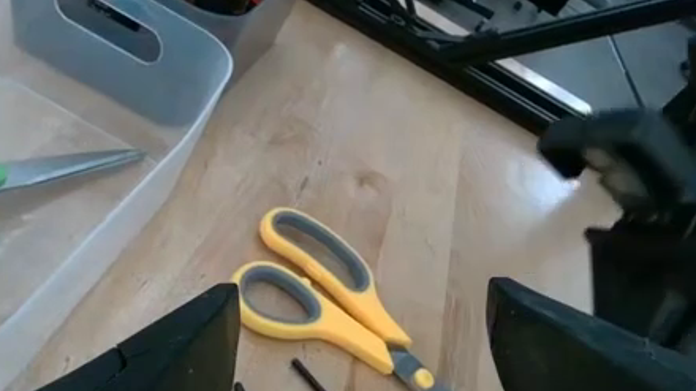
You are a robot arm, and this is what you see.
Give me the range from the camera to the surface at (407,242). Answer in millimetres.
The z-distance from the camera to the surface at (407,242) is 337 millimetres.
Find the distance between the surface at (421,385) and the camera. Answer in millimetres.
The surface at (421,385) appears at a camera distance of 257 millimetres.
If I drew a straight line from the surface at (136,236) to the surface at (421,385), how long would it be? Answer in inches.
The segment joining the surface at (136,236) and the surface at (421,385) has a length of 6.3 inches.
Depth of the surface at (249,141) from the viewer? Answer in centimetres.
The z-distance from the camera to the surface at (249,141) is 33.2 centimetres.
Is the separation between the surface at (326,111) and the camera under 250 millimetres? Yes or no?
No.
